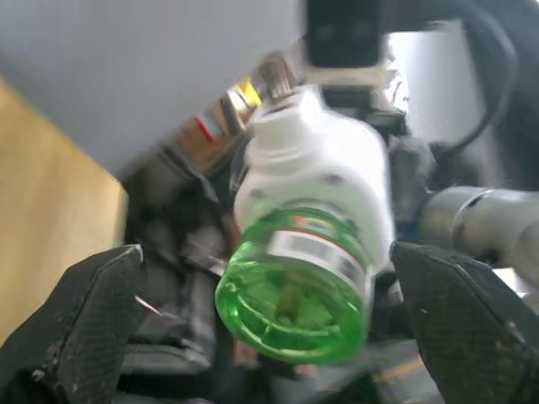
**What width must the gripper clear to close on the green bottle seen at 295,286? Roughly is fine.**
4 cm

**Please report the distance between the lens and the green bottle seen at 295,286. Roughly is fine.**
10 cm

